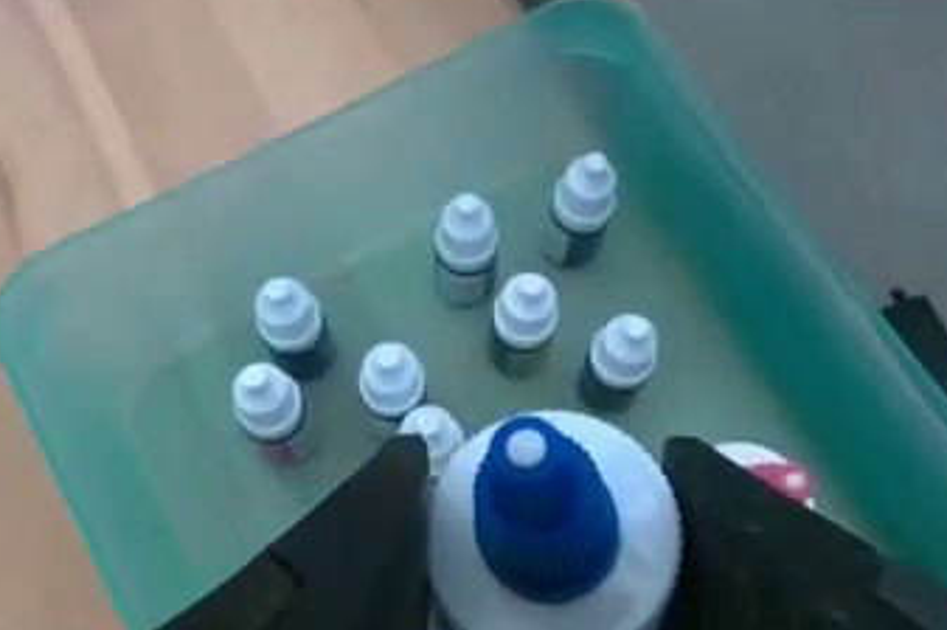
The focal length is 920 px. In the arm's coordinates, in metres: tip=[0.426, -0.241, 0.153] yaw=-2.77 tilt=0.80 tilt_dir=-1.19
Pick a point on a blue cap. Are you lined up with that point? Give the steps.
Blue cap: pixel (532, 507)
Going straight down, the gripper lands at: (532, 506)
Offset right in the picture ≈ -0.003 m
Offset up in the picture ≈ -0.007 m
Picture right, in the arm's axes = (cos(yaw), sin(yaw)) = (cos(-2.77), sin(-2.77)) = (-0.932, -0.363)
Picture up, in the arm's axes = (-sin(yaw), cos(yaw)) = (0.363, -0.932)
Move = offset right · picture right + offset up · picture up = -0.003 · (-0.932, -0.363) + (-0.007) · (0.363, -0.932) = (0.000, 0.008) m
Target = tip + move = (0.426, -0.241) + (0.000, 0.008) = (0.426, -0.233) m
Length of the move = √(0.000² + 0.008²) = 0.008 m
Lined up (within 0.02 m)? 0.008 < 0.02, so yes
